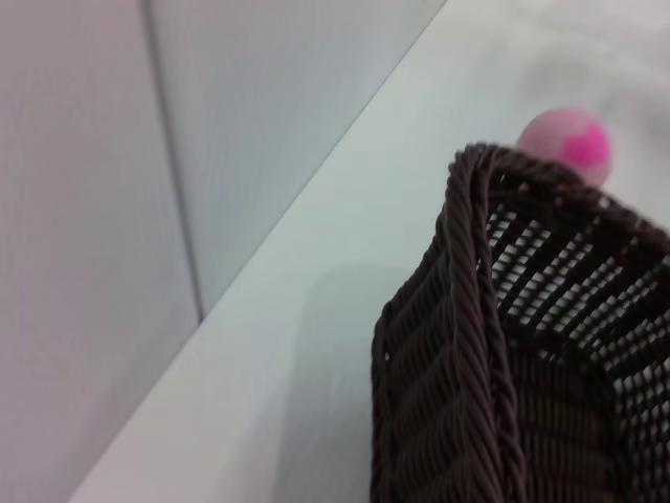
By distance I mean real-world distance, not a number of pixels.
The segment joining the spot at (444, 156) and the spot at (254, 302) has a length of 19.1 centimetres.
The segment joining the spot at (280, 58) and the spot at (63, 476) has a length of 23.2 centimetres.
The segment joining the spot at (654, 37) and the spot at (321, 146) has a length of 35.5 centimetres.
